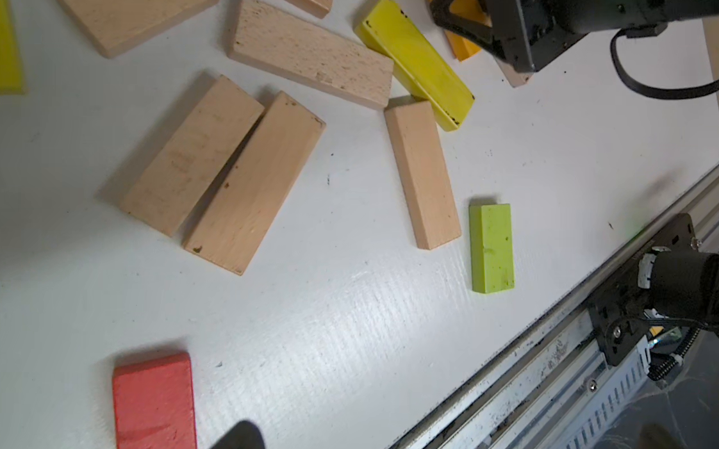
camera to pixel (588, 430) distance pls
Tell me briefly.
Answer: Maybe 35.0 cm.
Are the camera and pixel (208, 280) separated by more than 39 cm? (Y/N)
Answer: N
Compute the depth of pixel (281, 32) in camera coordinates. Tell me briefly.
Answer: The camera is 23.6 cm from pixel (281, 32).
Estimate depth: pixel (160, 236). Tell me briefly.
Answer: Looks like 22.8 cm.
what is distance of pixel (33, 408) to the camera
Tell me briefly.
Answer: It's roughly 21.2 cm from the lens.
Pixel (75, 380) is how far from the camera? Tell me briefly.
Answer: I'd estimate 21.7 cm.
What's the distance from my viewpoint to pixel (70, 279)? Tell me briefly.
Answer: Close to 21.6 cm.
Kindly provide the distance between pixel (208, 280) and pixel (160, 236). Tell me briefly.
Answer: It's about 2.9 cm.
